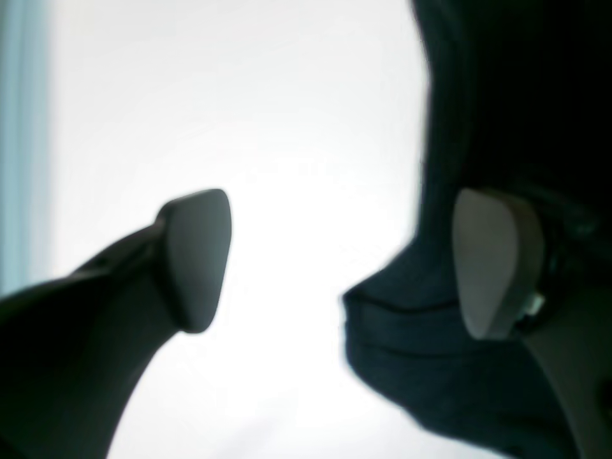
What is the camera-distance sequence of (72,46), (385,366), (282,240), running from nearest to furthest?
(385,366) < (282,240) < (72,46)

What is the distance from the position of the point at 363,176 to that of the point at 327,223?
3.7 cm

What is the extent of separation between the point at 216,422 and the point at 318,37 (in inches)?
11.80

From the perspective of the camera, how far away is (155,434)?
0.352 m

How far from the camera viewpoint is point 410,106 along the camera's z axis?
0.587 feet

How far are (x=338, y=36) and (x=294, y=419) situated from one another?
0.250 meters

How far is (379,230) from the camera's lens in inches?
7.70

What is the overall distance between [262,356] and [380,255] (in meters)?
0.123

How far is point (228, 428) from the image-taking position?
288mm

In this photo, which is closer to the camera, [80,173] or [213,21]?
[213,21]

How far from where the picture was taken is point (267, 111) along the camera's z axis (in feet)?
0.750

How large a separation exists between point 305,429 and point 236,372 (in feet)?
0.225

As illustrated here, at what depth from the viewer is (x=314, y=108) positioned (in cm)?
20.9

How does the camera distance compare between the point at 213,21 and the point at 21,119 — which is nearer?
the point at 213,21

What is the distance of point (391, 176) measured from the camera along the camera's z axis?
0.619 ft

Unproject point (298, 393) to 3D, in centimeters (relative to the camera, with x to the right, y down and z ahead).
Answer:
(-0.5, 11.4, 24.1)

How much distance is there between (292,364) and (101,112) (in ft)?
0.895

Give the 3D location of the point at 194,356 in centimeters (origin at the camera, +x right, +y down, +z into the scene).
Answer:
(-9.3, 10.7, 30.2)

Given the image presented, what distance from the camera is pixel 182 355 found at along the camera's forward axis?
1.021ft

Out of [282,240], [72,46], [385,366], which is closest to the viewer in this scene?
[385,366]

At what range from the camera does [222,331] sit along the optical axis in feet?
0.909

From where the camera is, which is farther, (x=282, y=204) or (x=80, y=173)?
(x=80, y=173)

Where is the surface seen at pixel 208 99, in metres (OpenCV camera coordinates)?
(-0.068, -0.092, 0.256)
